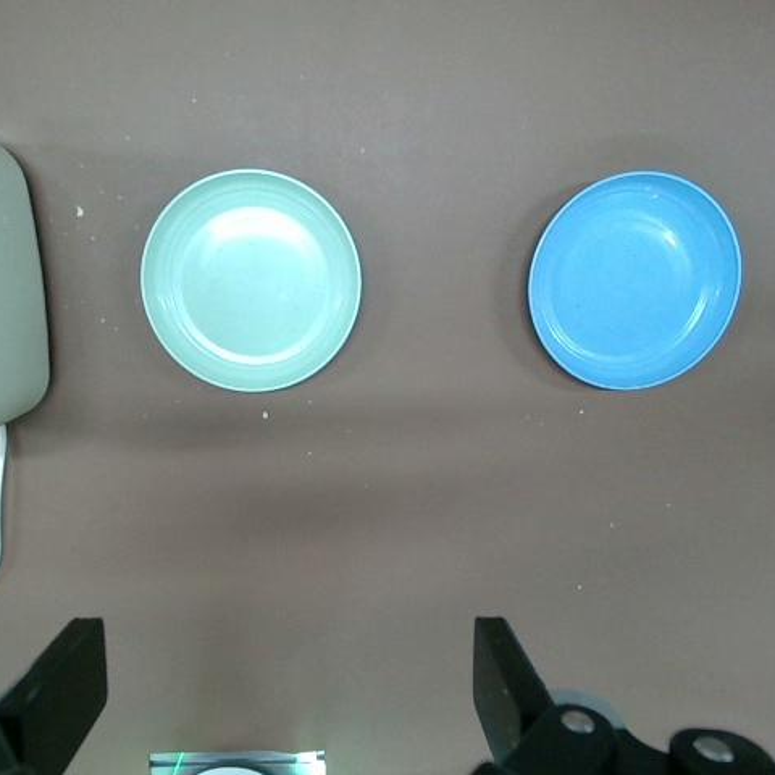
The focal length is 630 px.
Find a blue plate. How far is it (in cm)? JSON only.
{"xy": [636, 270], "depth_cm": 57.9}
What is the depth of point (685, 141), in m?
0.564
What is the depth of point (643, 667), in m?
0.684
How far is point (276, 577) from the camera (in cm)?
65.2
